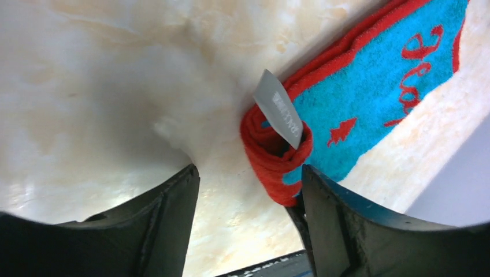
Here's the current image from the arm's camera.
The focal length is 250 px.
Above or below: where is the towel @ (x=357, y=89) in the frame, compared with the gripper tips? above
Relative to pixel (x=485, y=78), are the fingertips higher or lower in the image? lower
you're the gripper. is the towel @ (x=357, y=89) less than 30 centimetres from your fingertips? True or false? true
